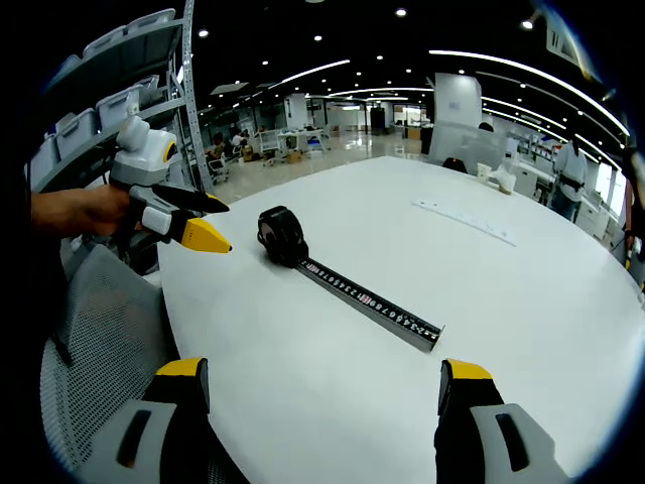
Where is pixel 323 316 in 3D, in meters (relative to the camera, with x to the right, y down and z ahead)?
(-0.004, 0.072, 0.256)

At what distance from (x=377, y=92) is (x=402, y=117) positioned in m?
1.007

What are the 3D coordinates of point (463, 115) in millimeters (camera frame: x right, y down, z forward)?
(3271, -3396, 3451)

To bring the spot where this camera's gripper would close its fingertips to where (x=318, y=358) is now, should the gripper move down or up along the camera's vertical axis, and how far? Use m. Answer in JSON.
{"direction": "down", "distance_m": 0.045}

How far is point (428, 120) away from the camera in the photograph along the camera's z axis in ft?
13.689

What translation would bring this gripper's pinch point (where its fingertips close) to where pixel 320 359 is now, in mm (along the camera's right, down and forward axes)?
(-9, 46, 82)

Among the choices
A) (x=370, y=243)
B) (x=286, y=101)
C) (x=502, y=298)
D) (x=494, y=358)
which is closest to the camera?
(x=494, y=358)

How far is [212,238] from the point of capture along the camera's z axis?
0.176m

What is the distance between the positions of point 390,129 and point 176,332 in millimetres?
6056

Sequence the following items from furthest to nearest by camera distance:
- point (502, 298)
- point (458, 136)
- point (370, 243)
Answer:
point (458, 136) > point (370, 243) > point (502, 298)

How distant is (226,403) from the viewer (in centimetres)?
16.4

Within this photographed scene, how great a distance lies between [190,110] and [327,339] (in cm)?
110.8

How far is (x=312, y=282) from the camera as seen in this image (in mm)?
306

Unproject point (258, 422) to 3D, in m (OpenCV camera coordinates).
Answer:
(-0.064, 0.156, 0.150)

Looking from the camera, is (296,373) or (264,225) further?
(264,225)

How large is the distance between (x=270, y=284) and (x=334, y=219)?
0.716ft

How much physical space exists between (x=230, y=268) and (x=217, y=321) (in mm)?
116

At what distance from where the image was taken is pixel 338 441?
0.135m

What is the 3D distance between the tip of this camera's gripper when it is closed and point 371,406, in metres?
0.092

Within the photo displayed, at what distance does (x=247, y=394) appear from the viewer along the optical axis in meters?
0.174

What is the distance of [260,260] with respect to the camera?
0.360 m

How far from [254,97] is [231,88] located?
30.29 inches

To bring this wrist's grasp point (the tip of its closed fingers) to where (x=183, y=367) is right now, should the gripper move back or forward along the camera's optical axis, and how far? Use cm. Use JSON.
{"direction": "back", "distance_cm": 4.6}

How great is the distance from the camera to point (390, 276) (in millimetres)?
302

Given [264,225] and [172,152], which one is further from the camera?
[264,225]

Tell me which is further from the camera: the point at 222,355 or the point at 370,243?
the point at 370,243

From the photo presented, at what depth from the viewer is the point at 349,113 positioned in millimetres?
4672
